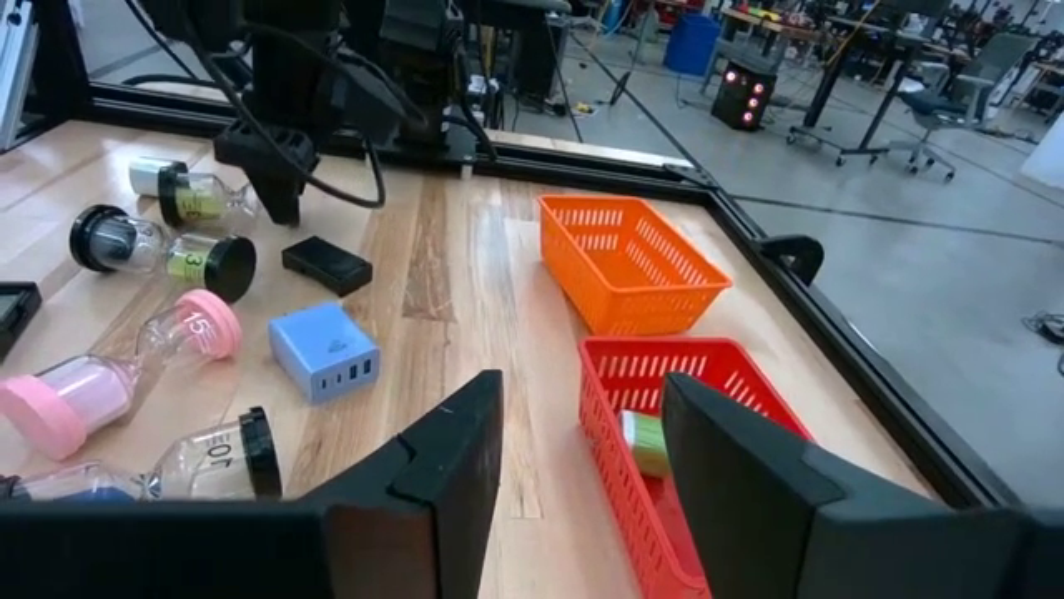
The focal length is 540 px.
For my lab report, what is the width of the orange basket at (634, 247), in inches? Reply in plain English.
The real-world width of the orange basket at (634, 247) is close to 6.6 in.
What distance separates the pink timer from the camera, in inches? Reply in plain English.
The depth at the pink timer is 9.6 in.
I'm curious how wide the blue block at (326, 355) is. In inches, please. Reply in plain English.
The blue block at (326, 355) measures 2.0 in across.
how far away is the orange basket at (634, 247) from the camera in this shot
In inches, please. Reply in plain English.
The orange basket at (634, 247) is at a depth of 20.7 in.
